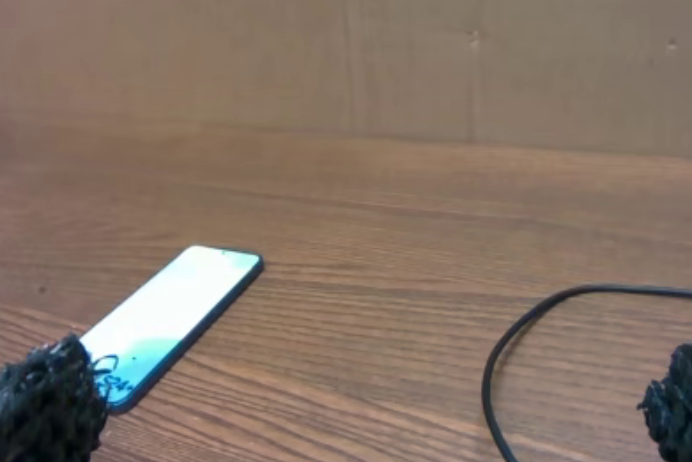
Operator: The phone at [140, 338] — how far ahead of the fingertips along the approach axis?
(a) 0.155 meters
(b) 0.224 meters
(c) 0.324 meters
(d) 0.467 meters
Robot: b
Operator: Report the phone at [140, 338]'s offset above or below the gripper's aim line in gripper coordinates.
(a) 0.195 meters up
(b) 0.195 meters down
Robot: b
